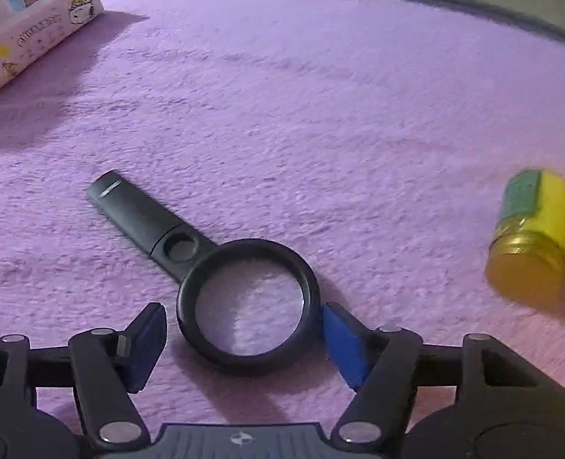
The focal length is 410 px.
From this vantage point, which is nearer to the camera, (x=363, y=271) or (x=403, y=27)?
(x=363, y=271)

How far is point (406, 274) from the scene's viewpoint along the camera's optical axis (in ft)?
0.58

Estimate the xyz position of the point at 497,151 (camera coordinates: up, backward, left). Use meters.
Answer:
(0.045, -0.216, -0.128)

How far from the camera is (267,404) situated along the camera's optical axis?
0.15 metres

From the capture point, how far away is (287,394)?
0.15 meters

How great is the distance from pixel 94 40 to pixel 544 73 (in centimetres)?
39.1

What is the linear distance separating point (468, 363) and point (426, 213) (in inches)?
4.99

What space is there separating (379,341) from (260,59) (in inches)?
9.18

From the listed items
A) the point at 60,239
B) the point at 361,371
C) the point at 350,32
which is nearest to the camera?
the point at 361,371

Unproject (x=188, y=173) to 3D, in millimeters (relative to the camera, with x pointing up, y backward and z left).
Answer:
(30, -215, 50)

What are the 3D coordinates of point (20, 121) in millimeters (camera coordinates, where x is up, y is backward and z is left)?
(81, -256, 198)

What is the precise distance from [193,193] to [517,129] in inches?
8.02

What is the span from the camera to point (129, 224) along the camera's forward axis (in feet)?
0.61

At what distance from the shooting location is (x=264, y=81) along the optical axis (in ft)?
0.84

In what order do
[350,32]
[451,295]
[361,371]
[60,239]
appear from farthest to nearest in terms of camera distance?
[350,32] > [60,239] > [451,295] > [361,371]

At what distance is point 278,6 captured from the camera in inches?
12.65

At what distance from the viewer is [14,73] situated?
286 mm

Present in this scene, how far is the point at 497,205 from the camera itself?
19.5 centimetres

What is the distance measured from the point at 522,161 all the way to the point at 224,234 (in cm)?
17.7

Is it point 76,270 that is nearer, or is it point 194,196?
point 76,270

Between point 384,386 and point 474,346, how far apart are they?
0.03 m

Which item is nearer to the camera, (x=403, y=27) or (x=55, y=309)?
(x=55, y=309)

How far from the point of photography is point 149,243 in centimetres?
17.9
